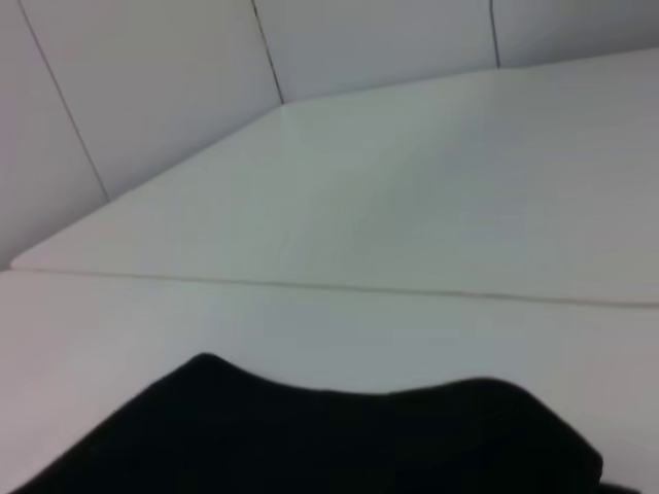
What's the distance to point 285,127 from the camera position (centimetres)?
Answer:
99.7
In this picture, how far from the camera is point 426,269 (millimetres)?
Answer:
440
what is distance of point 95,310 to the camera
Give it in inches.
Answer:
21.2
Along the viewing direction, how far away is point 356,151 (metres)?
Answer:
0.760
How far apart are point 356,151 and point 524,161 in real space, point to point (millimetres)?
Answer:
238
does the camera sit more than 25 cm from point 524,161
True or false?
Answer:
True.
